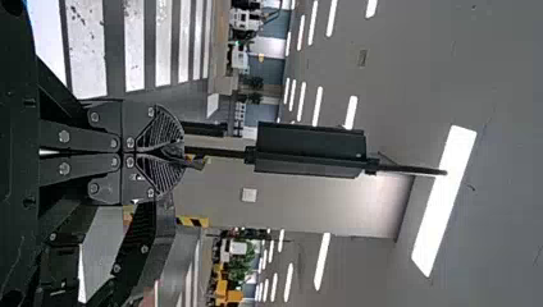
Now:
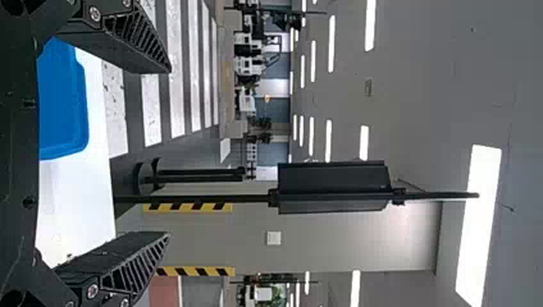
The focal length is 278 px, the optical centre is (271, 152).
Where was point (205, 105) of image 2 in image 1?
[194, 56]
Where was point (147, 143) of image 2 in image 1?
[128, 89]
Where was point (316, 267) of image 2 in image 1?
[287, 226]
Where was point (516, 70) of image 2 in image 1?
[507, 54]
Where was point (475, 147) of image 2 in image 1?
[454, 128]
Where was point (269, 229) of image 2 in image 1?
[245, 186]
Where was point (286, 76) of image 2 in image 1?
[283, 35]
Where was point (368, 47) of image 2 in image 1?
[368, 15]
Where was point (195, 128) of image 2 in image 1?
[182, 79]
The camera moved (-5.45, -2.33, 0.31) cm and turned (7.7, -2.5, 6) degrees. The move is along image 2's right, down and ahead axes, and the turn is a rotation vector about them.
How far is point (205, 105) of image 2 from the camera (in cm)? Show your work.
In image 1: (194, 56)
Lens distortion: small
With the camera's turn undone = (194, 56) rotated by (-7.7, 2.5, -6) degrees = (202, 104)
Parallax in x = 202 − 205 = -3 px, too small to triangulate
Estimated depth ≈ 500.7 cm
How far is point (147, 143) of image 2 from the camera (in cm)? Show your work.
In image 1: (128, 89)
Lens distortion: small
With the camera's turn undone = (128, 89) rotated by (-7.7, 2.5, -6) degrees = (142, 142)
Parallax in x = 142 − 147 = -5 px, too small to triangulate
Estimated depth ≈ 253.2 cm
